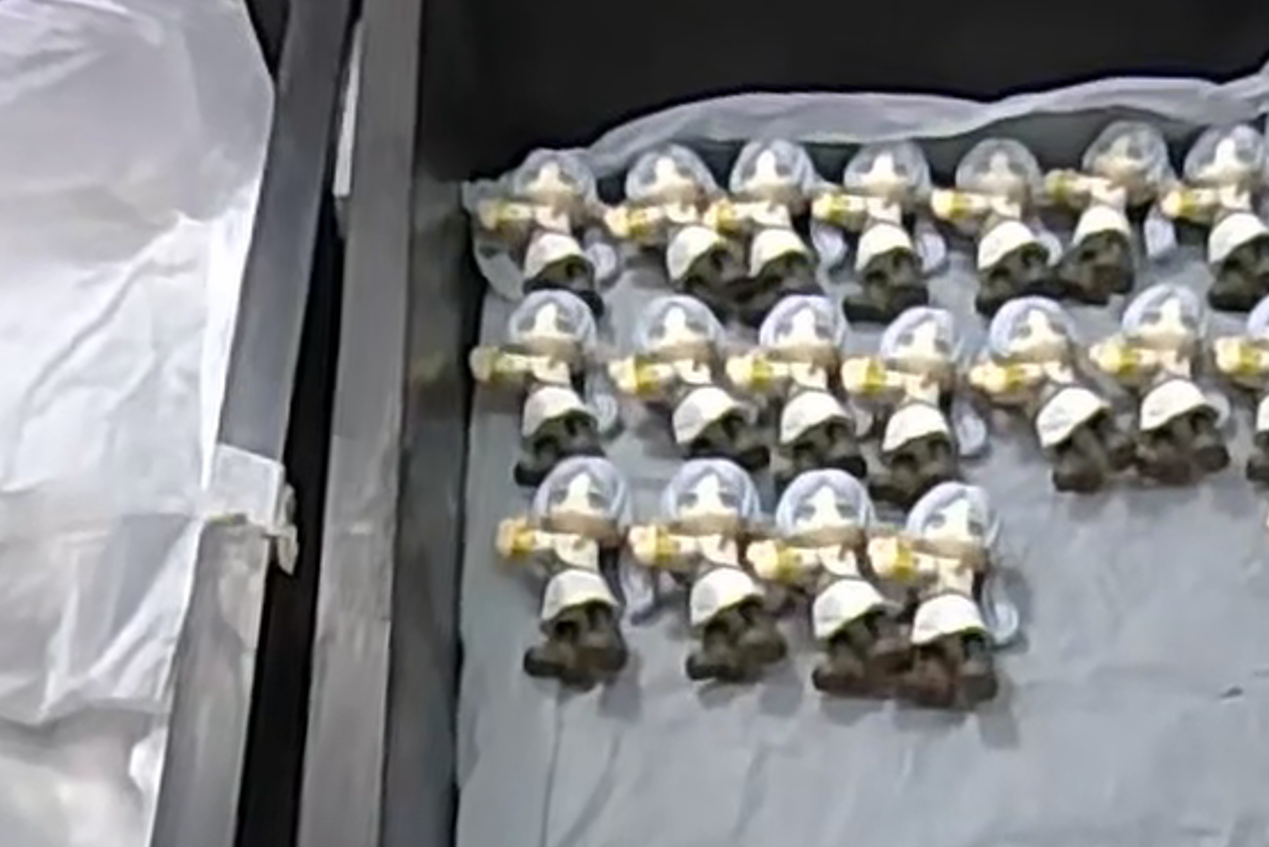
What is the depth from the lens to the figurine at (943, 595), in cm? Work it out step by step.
Opposite edges: (933, 486), (972, 709)
Physical span across the view ≈ 6.3 cm
Span in pixels = √((972 − 933)² + (709 − 486)²) = 226 px
Focal length ≈ 1680 px
Distance from the camera = focal length × physical span / span in pixels = 1680 × 6.3 / 226 = 46.8 cm
